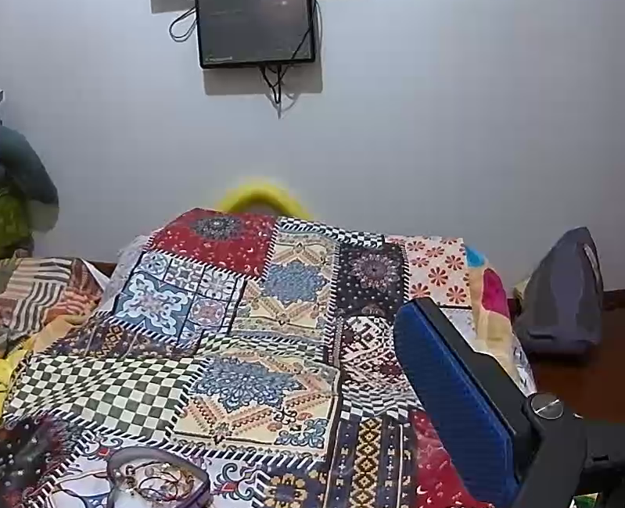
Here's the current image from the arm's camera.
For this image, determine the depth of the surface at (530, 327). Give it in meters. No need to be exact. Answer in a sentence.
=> The range from the camera to the surface at (530, 327) is 1.5 meters.
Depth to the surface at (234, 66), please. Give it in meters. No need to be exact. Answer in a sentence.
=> The surface at (234, 66) appears at a camera distance of 1.5 meters.
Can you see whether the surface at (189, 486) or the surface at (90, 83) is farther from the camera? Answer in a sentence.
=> Between the surface at (189, 486) and the surface at (90, 83), the more distant from the lens is the surface at (90, 83).
